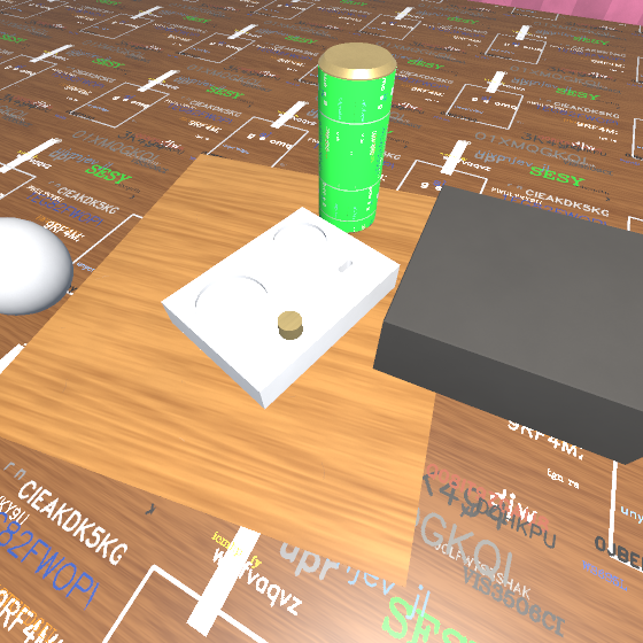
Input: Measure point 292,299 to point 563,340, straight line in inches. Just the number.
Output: 6.6
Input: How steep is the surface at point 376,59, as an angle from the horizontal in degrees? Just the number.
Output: 0
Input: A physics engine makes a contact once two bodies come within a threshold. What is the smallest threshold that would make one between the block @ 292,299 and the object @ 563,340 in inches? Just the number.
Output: 0.4
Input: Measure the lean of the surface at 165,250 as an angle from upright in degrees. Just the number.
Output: 90
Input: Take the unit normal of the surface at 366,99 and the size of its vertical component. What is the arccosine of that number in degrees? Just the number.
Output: 90
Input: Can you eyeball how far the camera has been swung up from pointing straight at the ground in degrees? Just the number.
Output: 36
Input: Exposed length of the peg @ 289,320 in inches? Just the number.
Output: 0.4
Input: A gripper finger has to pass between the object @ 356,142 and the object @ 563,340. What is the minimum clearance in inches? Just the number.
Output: 2.0
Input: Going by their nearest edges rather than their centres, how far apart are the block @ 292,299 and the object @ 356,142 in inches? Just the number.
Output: 0.5
